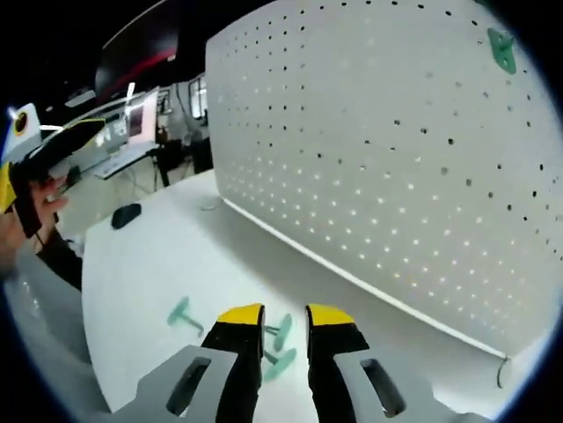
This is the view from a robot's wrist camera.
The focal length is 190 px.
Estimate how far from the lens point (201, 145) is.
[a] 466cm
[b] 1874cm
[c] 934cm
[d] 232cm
d
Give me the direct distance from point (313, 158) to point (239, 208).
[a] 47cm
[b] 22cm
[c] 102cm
b
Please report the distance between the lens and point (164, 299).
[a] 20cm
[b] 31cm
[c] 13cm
a
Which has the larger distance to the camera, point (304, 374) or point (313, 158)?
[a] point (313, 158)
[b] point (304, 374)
a
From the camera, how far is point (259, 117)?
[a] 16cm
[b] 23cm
b
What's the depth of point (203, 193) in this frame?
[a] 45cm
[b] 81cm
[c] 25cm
a
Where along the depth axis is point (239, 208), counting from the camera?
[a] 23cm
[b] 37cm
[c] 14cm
b
